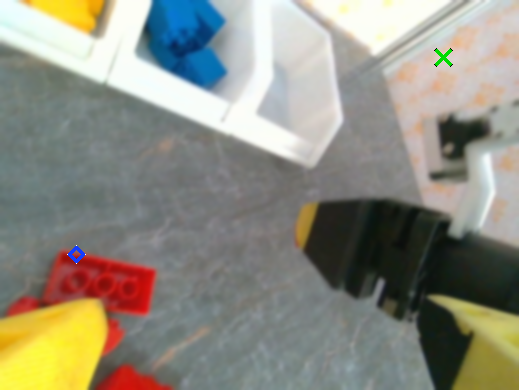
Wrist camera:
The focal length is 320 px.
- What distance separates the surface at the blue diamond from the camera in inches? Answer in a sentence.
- The surface at the blue diamond sits about 7.9 inches away.
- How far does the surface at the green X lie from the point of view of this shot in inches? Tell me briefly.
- 27.5 inches.
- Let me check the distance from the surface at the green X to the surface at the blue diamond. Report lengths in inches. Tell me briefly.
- 31.6 inches
